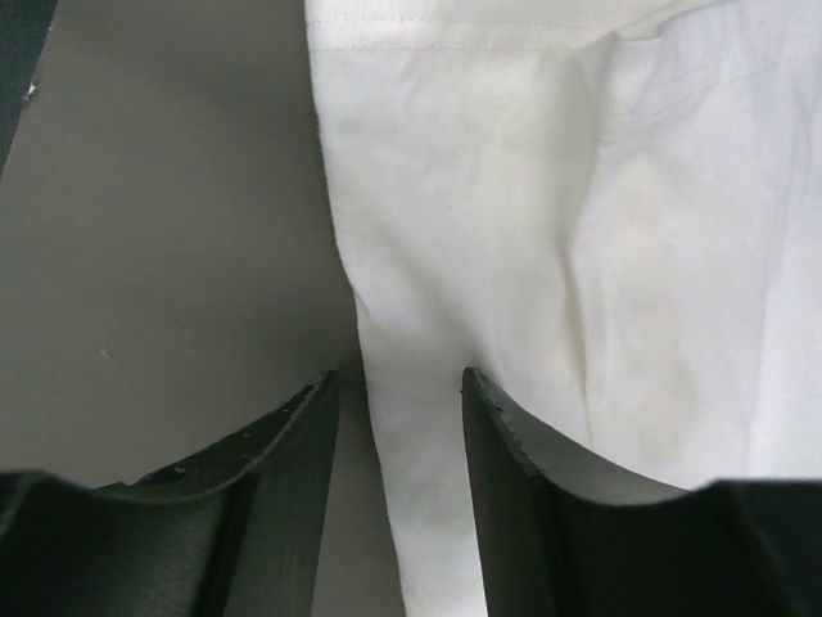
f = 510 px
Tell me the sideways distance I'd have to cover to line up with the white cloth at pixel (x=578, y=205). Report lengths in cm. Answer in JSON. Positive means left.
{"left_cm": -5.4}
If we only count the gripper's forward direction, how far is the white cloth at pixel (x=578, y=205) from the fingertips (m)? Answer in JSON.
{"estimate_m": 0.040}
